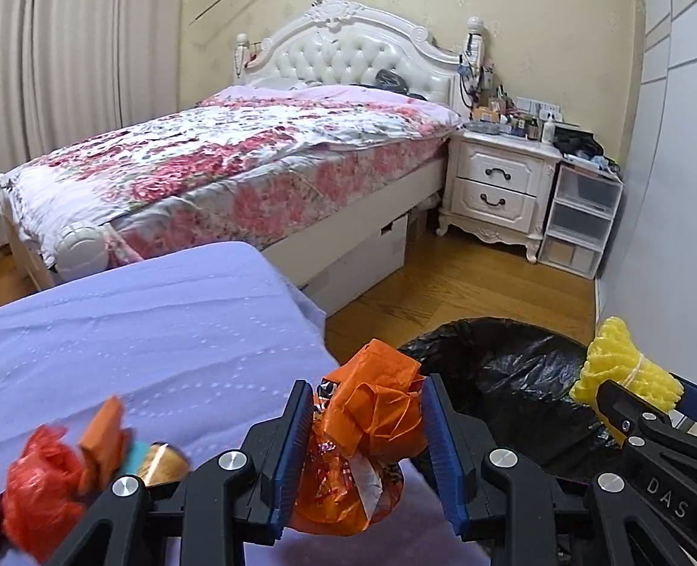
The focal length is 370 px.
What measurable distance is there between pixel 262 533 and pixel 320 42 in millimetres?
2577

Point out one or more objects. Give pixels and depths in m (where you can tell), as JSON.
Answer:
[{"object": "crumpled orange plastic bag", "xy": [362, 436], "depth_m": 0.108}, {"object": "purple-covered table", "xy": [122, 327], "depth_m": 0.254}, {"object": "brown bottle", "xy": [164, 460], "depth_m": 0.144}, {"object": "white nightstand", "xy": [500, 183], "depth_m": 1.563}, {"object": "orange-red bag", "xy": [44, 490]}, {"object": "bed", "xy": [242, 159], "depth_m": 0.744}]

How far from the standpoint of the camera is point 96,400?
19.1 centimetres

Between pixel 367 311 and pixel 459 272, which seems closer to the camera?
pixel 367 311

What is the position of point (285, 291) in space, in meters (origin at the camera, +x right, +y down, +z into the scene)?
(-0.052, 0.007, 0.302)

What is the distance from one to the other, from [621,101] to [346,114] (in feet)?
4.803

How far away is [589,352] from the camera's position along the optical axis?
0.163m

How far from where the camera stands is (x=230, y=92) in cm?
217.4

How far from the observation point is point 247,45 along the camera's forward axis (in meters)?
2.402

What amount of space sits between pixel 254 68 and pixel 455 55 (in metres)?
1.538

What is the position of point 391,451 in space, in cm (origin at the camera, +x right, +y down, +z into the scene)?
(1.3, 5.3, 10.7)

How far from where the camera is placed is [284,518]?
0.067m

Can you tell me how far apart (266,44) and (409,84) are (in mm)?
1208

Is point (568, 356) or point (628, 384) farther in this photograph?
point (568, 356)

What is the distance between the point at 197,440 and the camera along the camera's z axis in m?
0.175

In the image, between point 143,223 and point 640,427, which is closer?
point 640,427

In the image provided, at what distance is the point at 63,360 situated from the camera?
219 mm

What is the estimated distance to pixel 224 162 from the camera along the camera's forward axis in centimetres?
71.3
